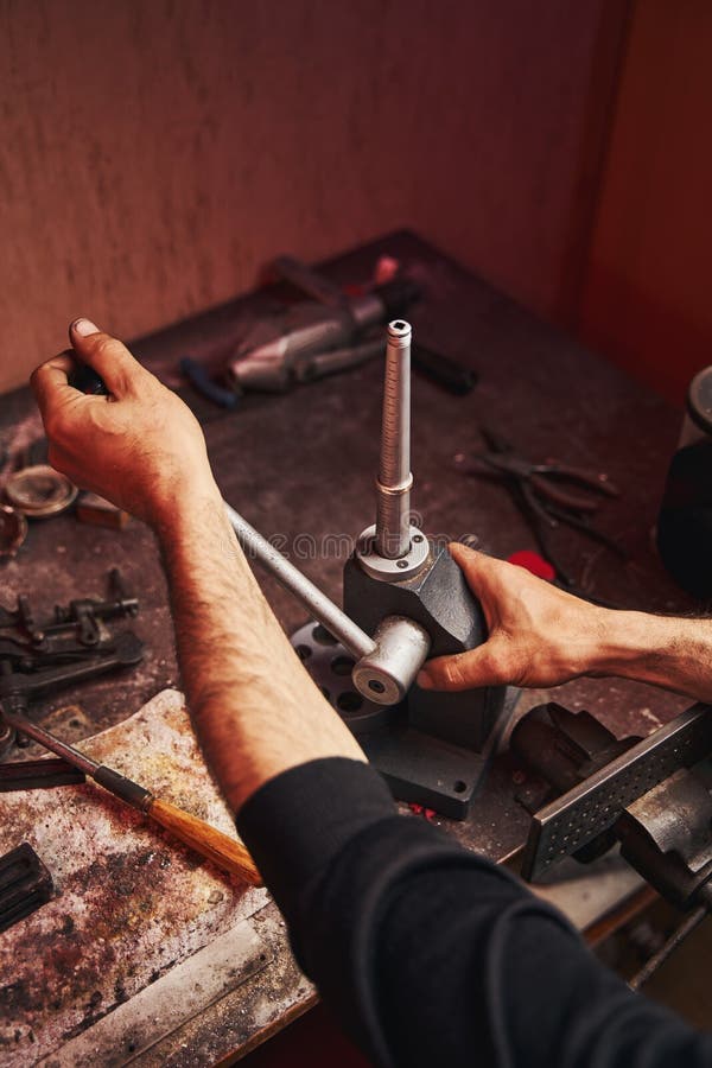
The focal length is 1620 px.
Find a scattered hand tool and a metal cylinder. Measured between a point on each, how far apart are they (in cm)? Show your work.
Scattered hand tool: pixel (546, 495), depth ≈ 137.9 cm
Metal cylinder: pixel (395, 447), depth ≈ 99.5 cm
Offset across the image ≈ 13.9 cm
Depth offset = 137.9 − 99.5 = 38.4 cm
Distance = √(offset across the image² + depth offset²) = √(13.9² + 38.4²) = 40.8 cm
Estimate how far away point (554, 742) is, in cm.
112.9
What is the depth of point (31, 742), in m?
1.172
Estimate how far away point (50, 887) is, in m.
1.082
